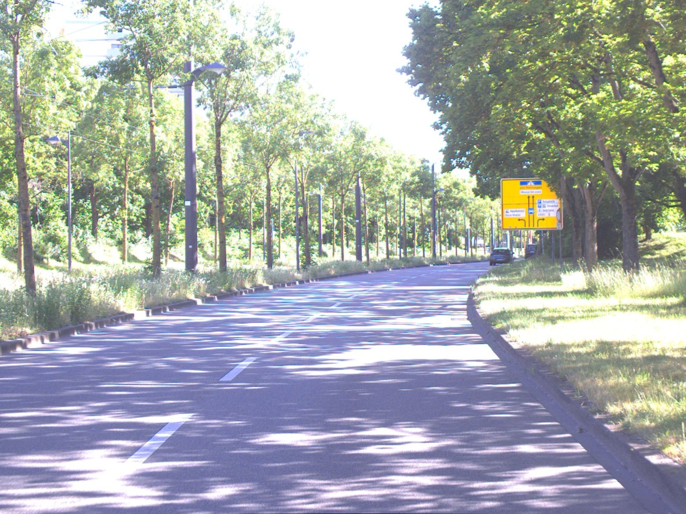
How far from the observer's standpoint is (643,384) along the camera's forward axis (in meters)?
13.4

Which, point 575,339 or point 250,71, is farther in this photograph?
point 250,71

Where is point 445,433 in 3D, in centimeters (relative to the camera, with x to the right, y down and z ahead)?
(80, 137, 1145)

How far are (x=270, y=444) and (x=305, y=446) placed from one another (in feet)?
0.86

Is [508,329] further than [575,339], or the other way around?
[508,329]

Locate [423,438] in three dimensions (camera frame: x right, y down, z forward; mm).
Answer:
(606, 1355, 11044)

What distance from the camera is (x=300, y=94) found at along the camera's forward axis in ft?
181

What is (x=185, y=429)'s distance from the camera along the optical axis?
11.6 metres

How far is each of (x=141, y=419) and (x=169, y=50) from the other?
2344cm

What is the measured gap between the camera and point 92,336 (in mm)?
22620

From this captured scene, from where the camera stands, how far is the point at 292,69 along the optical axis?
151ft

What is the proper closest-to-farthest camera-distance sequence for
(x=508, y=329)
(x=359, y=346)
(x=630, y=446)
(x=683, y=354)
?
1. (x=630, y=446)
2. (x=683, y=354)
3. (x=359, y=346)
4. (x=508, y=329)

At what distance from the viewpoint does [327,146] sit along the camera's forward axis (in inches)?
2532

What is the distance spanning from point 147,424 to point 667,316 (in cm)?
1417

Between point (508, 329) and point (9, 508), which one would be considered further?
point (508, 329)

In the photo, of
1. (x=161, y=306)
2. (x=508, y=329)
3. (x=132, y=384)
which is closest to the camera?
(x=132, y=384)

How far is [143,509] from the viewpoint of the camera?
8256 millimetres

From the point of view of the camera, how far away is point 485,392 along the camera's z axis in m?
14.5

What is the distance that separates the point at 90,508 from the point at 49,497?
41cm

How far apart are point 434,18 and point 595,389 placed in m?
24.3

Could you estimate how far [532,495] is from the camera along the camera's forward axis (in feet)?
28.5

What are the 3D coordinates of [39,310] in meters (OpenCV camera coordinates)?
(-4.62, 0.81, 22.39)

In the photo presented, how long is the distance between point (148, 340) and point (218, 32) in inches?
607
